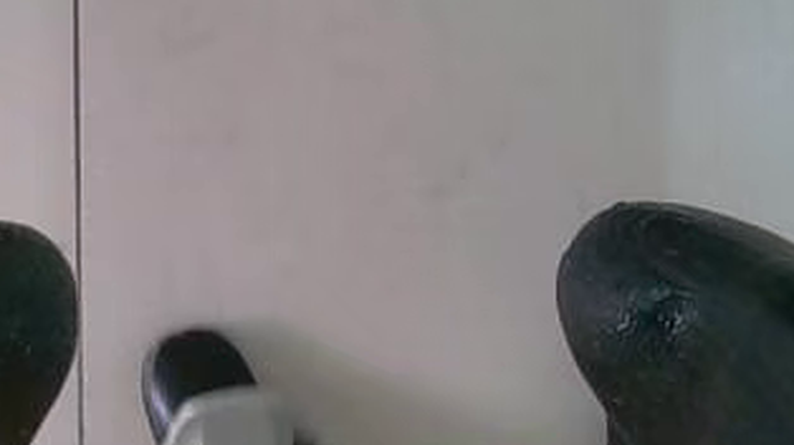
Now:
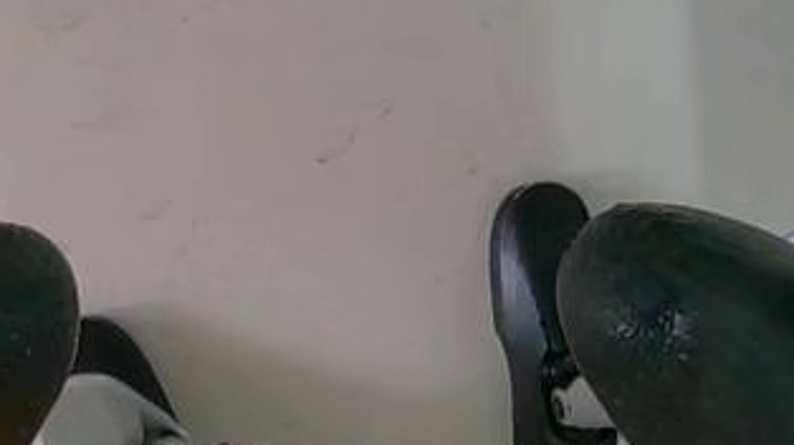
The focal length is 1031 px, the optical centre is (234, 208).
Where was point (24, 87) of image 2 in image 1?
[148, 99]
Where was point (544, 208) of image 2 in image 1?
hidden
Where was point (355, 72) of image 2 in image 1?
[472, 104]
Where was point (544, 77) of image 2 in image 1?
[661, 121]
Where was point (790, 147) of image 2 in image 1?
out of view
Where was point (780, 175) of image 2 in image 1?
out of view
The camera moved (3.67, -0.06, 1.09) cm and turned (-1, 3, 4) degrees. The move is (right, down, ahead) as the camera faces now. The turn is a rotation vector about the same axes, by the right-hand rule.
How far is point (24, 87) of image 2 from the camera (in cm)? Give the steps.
In image 1: (148, 99)
Lens distortion: small
With the camera's turn undone = (148, 99) rotated by (1, -3, -4) degrees = (85, 88)
Parallax in x = 85 − 24 = 61 px
Pixels from centre = 85 − 234 = -149 px
Depth = (focal length × move right − pixels from centre × move ahead) ÷ parallax = (1031 × 3.67 − (-149) × 1.09) ÷ 61 = (3783.77 − (-162.41)) ÷ 61 = 3946.18 ÷ 61 = 64.7 cm
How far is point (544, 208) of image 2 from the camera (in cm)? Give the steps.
In image 1: hidden, so can't triangulate
Estimated depth ≈ 67.4 cm
